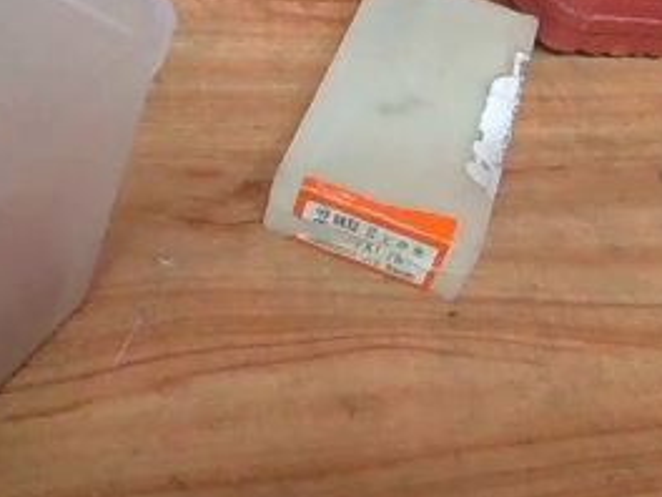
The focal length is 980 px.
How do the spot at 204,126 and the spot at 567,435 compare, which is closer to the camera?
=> The spot at 567,435
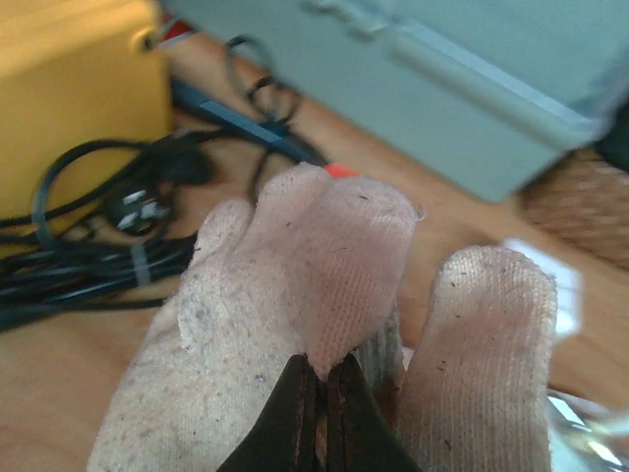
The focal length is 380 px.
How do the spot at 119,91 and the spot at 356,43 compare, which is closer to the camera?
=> The spot at 119,91
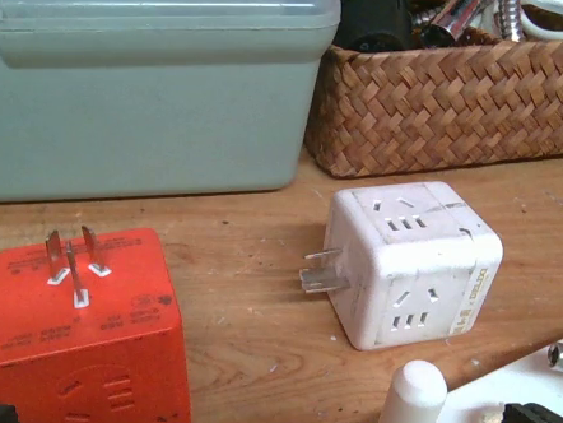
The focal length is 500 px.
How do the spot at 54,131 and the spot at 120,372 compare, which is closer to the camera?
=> The spot at 120,372
